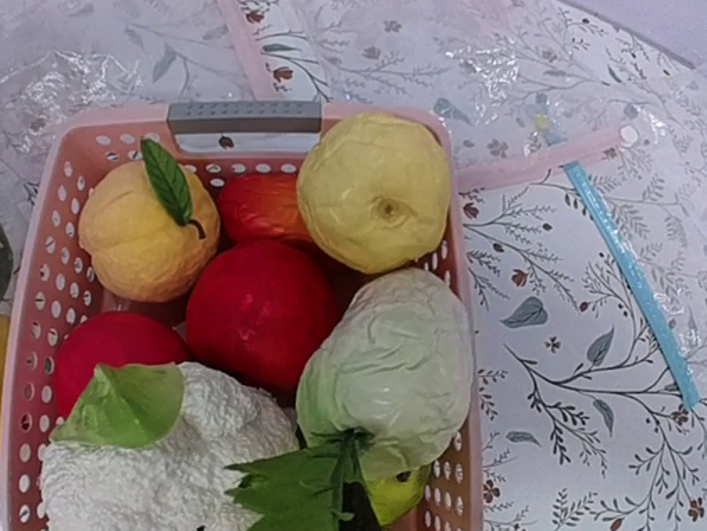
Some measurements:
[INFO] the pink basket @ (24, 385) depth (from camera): 17.7 cm.
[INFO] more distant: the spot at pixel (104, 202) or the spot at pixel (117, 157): The spot at pixel (117, 157).
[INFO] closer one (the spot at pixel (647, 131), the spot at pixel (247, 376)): The spot at pixel (247, 376).
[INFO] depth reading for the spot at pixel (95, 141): 22.7 cm.
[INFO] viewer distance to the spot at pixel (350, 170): 18.0 cm.
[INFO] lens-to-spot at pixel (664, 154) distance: 35.6 cm.
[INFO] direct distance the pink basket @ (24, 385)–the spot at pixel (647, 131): 49.1 cm.
